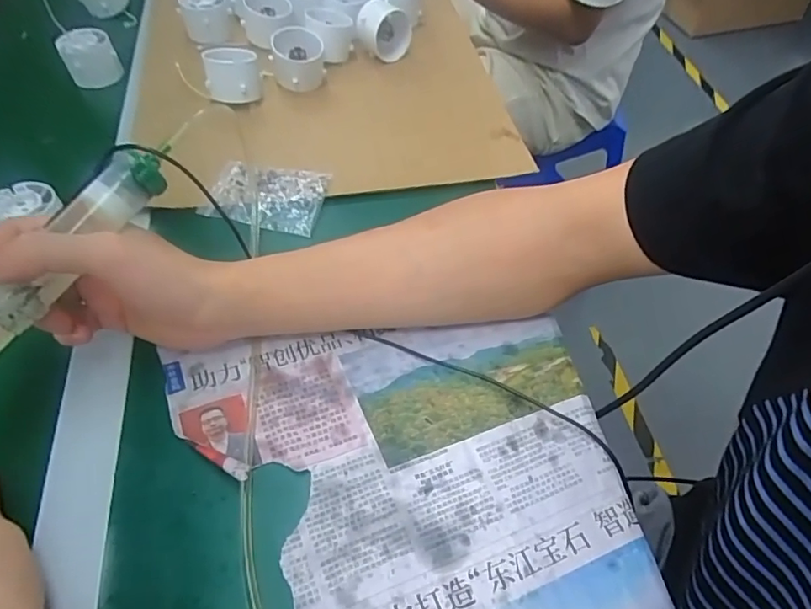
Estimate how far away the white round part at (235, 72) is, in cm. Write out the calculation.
Edges: (204, 77), (262, 77)
True size ≈ 5.6 cm
Size in the image = 262 − 204 = 58 px
Focal length ≈ 540 px
Depth = focal length × true size ÷ size in the image = 540 × 5.6 ÷ 58 = 52.1 cm
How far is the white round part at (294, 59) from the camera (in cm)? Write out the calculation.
Edges: (297, 25), (297, 93)
True size ≈ 6.9 cm
Size in the image = 93 − 25 = 68 px
Depth = focal length × true size ÷ size in the image = 540 × 6.9 ÷ 68 = 54.8 cm
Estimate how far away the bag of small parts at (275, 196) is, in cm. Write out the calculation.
Edges: (211, 187), (320, 210)
True size ≈ 9.6 cm
Size in the image = √((320 − 211)² + (210 − 187)²) = 111 px
Depth = focal length × true size ÷ size in the image = 540 × 9.6 ÷ 111 = 46.7 cm
